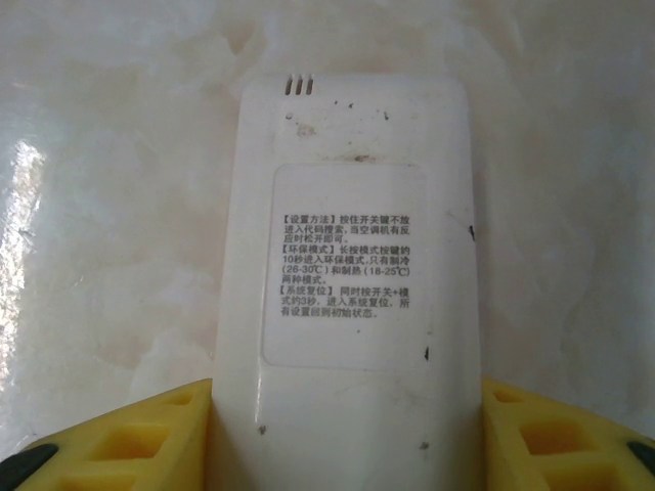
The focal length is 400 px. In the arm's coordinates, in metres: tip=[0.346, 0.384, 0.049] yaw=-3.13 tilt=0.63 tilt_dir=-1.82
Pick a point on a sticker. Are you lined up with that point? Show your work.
Sticker: at (349, 271)
Where the gripper would land if lowered straight down: (330, 401)
Error right in the image ~ 0.000 m
Error up in the image ~ 0.029 m
Image right, in the arm's axes = (cos(yaw), sin(yaw)) = (cos(-3.13), sin(-3.13)) = (-1.000, -0.012)
Image up, in the arm's axes = (-sin(yaw), cos(yaw)) = (0.012, -1.000)
Move = error right * image right + error up * image up = 0.000 * (-1.000, -0.012) + 0.029 * (0.012, -1.000) = (0.000, -0.029) m
Goal = tip + move = (0.346, 0.384) + (0.000, -0.029) = (0.346, 0.355) m
Length of the move = sqrt(0.000**2 + (-0.029)**2) = 0.029 m
Lined up (within 0.02 m)? 0.029 >= 0.02, so no
